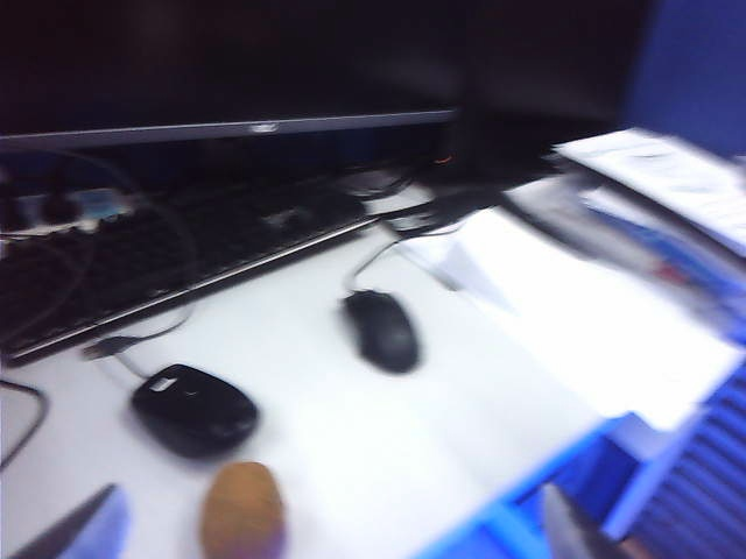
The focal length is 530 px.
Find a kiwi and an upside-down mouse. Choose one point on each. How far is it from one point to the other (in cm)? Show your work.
Kiwi: pixel (243, 525), depth: about 30.2 cm
Upside-down mouse: pixel (195, 410), depth: about 38.3 cm
Gap in the image plane: about 7.2 cm
Depth gap = 38.3 - 30.2 = 8.1 cm
Total distance = sqrt(gap in the image plane^2 + depth gap^2) = sqrt(7.2^2 + 8.1^2) = 10.8 cm
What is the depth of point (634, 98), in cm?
94.4
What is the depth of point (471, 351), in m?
0.54
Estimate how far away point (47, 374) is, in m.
0.44
